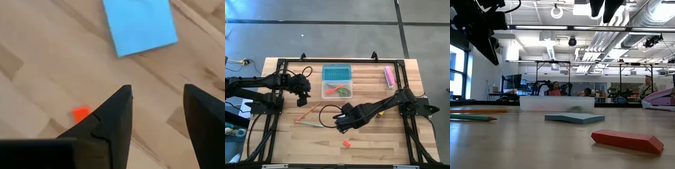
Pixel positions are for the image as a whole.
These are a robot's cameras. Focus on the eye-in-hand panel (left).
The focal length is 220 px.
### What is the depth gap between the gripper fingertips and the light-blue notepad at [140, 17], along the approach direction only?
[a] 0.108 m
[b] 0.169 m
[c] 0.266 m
b

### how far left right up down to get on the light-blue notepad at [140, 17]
left: 0.009 m / up: 0.006 m

